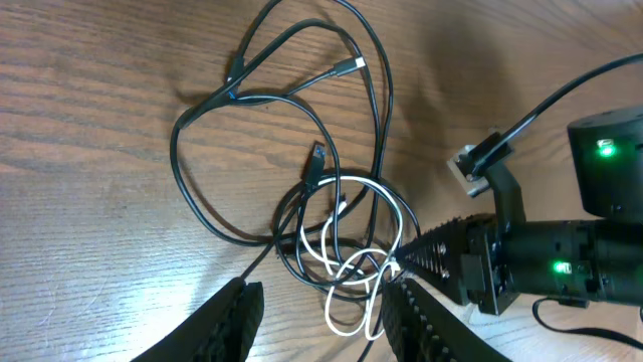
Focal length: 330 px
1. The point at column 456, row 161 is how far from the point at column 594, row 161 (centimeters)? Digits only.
9.7
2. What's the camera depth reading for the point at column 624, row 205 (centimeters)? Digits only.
18.4
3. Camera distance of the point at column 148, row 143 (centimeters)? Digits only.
24.7
